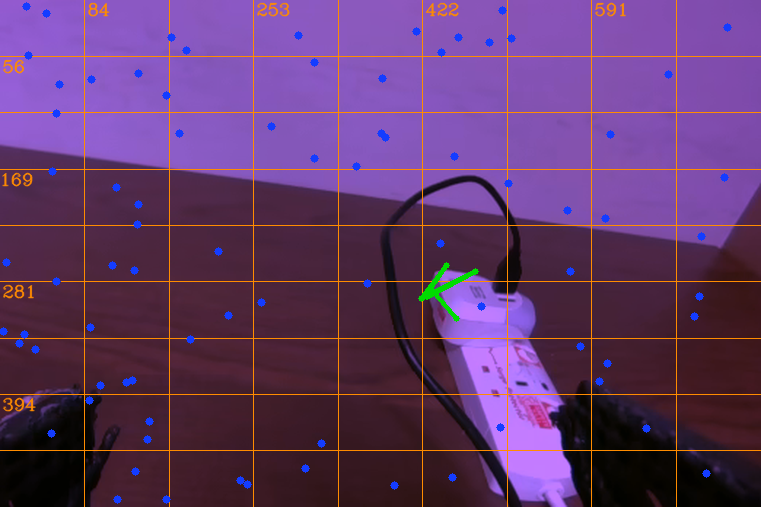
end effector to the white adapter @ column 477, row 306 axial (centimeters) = 22
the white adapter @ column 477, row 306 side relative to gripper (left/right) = right
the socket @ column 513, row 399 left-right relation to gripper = right
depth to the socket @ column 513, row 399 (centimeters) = 31
